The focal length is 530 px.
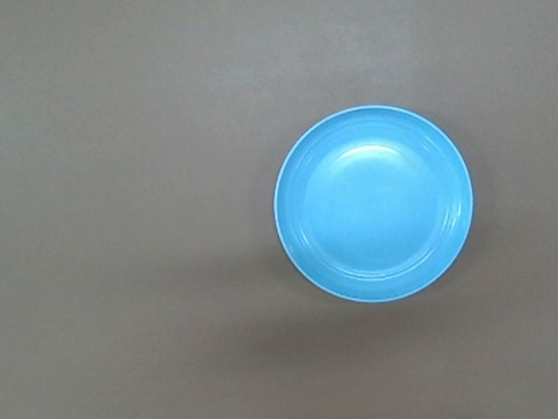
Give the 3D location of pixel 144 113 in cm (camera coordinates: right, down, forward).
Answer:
(-13.5, -9.6, 55.5)

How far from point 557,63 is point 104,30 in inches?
17.64

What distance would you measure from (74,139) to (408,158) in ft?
1.12

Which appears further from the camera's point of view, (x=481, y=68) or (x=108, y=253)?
(x=108, y=253)

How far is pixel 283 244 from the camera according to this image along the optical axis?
20.83 inches

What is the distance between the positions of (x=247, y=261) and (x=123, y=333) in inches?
6.42

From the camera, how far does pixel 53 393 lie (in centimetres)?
60.6

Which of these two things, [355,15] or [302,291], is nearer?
[355,15]

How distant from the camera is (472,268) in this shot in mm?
544

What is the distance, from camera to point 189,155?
0.56 m

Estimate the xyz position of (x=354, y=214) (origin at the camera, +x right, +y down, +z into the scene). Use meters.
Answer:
(0.078, 0.005, 0.542)

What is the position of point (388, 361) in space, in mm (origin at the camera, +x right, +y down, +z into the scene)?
(121, 168, 565)

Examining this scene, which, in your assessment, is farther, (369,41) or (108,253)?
(108,253)

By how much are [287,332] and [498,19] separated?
1.260ft

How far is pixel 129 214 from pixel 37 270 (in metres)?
0.12

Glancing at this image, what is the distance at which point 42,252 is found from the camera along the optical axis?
0.58 m

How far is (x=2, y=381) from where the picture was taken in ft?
2.00

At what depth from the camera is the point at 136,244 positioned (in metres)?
0.57

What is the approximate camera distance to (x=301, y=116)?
0.54 metres

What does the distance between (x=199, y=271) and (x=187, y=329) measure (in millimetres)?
69

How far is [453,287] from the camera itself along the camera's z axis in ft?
1.80
